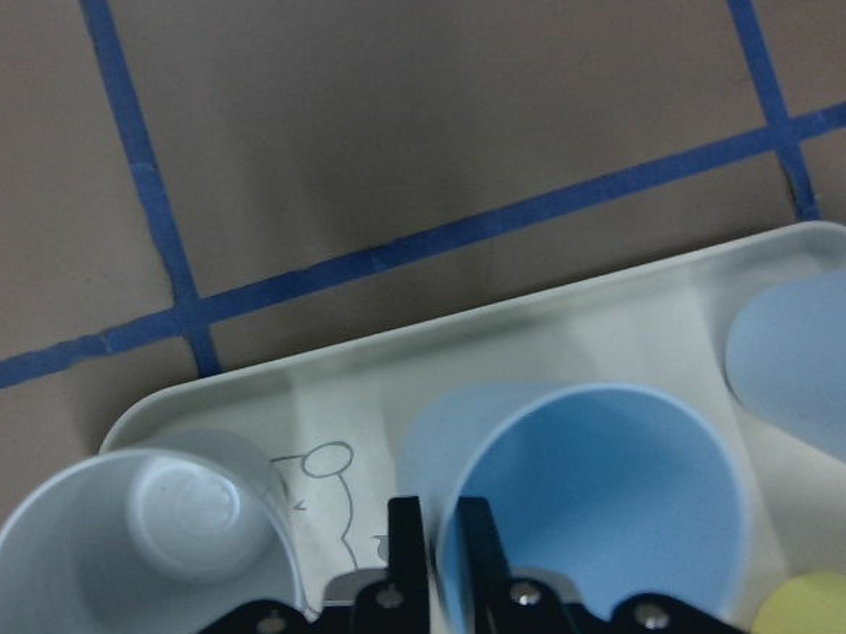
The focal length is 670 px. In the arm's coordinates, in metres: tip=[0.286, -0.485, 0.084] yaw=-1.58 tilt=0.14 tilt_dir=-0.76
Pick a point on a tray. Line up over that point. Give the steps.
Tray: pixel (498, 328)
Where the gripper would land: (406, 471)
Offset right in the picture ≈ 0.037 m
Offset up in the picture ≈ 0.045 m
Picture right, in the arm's axes = (cos(yaw), sin(yaw)) = (cos(-1.58), sin(-1.58)) = (-0.009, -1.000)
Picture up, in the arm's axes = (-sin(yaw), cos(yaw)) = (1.000, -0.009)
Move = offset right · picture right + offset up · picture up = 0.037 · (-0.009, -1.000) + 0.045 · (1.000, -0.009) = (0.045, -0.037) m
Target = tip + move = (0.286, -0.485) + (0.045, -0.037) = (0.331, -0.522) m
Length of the move = √(0.045² + (-0.037)²) = 0.058 m
Lined up already (within 0.02 m)? 0.058 ≥ 0.02, so no
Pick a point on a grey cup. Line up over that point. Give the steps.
Grey cup: pixel (137, 559)
Where the gripper would land: (406, 471)
Offset right in the picture ≈ -0.088 m
Offset up in the picture ≈ -0.028 m
Picture right, in the arm's axes = (cos(yaw), sin(yaw)) = (cos(-1.58), sin(-1.58)) = (-0.009, -1.000)
Picture up, in the arm's axes = (-sin(yaw), cos(yaw)) = (1.000, -0.009)
Move = offset right · picture right + offset up · picture up = -0.088 · (-0.009, -1.000) + (-0.028) · (1.000, -0.009) = (-0.027, 0.088) m
Target = tip + move = (0.286, -0.485) + (-0.027, 0.088) = (0.259, -0.397) m
Length of the move = √((-0.027)² + 0.088²) = 0.092 m
Lined up already (within 0.02 m)? 0.092 ≥ 0.02, so no
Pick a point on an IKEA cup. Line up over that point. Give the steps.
IKEA cup: pixel (600, 515)
Where the gripper would land: (406, 471)
Offset right in the picture ≈ 0.058 m
Offset up in the picture ≈ -0.010 m
Picture right, in the arm's axes = (cos(yaw), sin(yaw)) = (cos(-1.58), sin(-1.58)) = (-0.009, -1.000)
Picture up, in the arm's axes = (-sin(yaw), cos(yaw)) = (1.000, -0.009)
Move = offset right · picture right + offset up · picture up = 0.058 · (-0.009, -1.000) + (-0.010) · (1.000, -0.009) = (-0.011, -0.058) m
Target = tip + move = (0.286, -0.485) + (-0.011, -0.058) = (0.275, -0.543) m
Length of the move = √((-0.011)² + (-0.058)²) = 0.059 m
Lined up already (within 0.02 m)? 0.059 ≥ 0.02, so no
